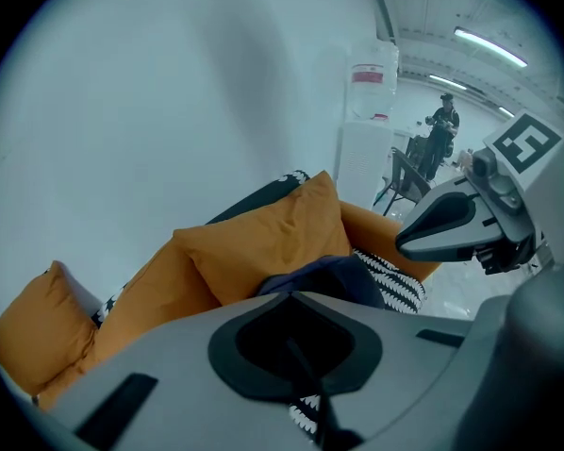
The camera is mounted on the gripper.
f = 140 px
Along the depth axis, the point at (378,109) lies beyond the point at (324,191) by 13 centimeters.
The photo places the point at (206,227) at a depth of 23 centimeters.
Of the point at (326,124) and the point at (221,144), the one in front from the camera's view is the point at (221,144).
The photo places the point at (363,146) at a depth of 70 centimeters.
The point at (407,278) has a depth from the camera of 46 centimeters.
